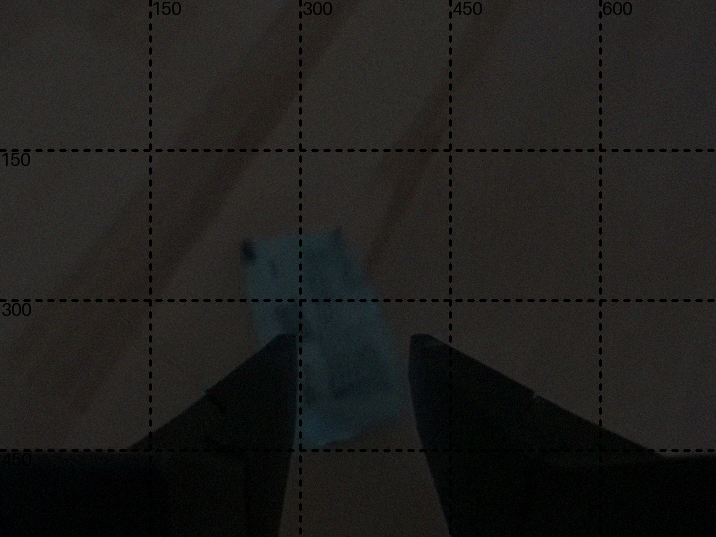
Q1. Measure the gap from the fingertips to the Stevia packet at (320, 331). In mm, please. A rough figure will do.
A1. 16 mm.

